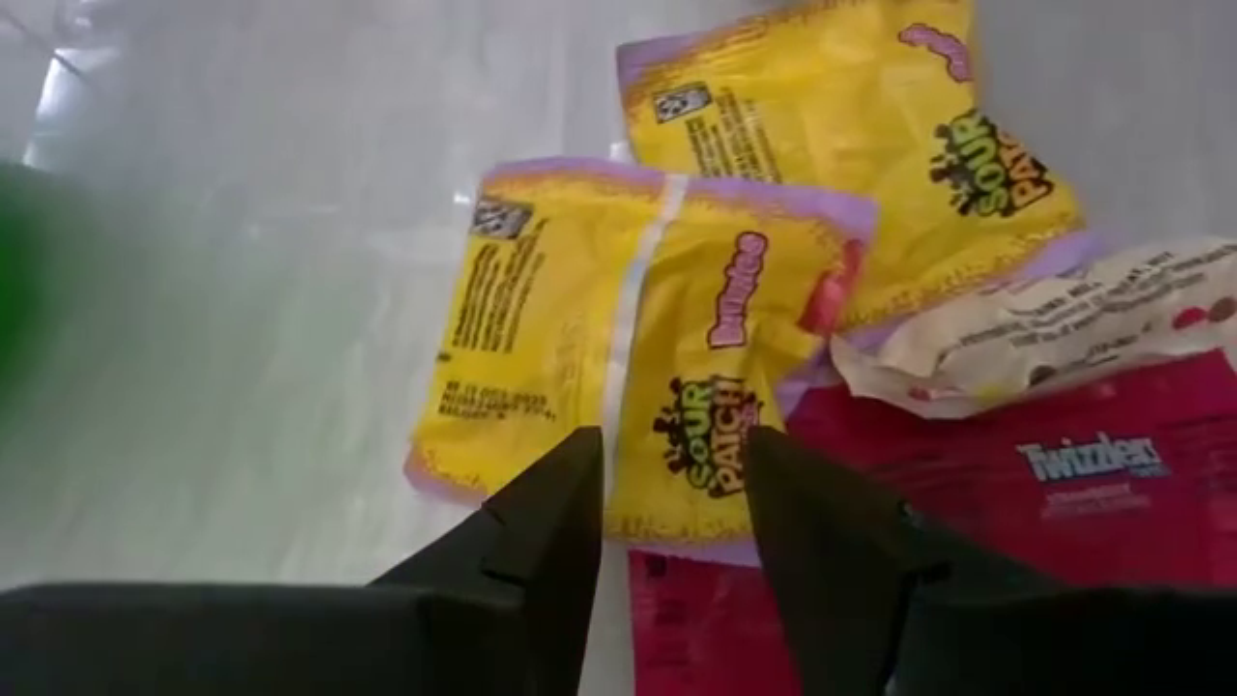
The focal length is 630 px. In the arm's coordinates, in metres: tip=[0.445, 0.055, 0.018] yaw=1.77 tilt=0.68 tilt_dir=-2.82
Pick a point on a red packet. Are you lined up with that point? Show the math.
Red packet: at (1044, 486)
Going straight down, the gripper lands at: (682, 468)
Gap right in the image ≈ 0.063 m
Gap up in the image ≈ -0.005 m
Image right, in the arm's axes = (cos(yaw), sin(yaw)) = (cos(1.77), sin(1.77)) = (-0.198, 0.980)
Image up, in the arm's axes = (-sin(yaw), cos(yaw)) = (-0.980, -0.198)
Move = gap right × image right + gap up × image up = 0.063 × (-0.198, 0.980) + (-0.005) × (-0.980, -0.198) = (-0.008, 0.063) m
Target = tip + move = (0.445, 0.055) + (-0.008, 0.063) = (0.437, 0.118) m
Length of the move = √((-0.008)² + 0.063²) = 0.064 m
Lined up (within 0.02 m)? 0.064 ≥ 0.02, so no
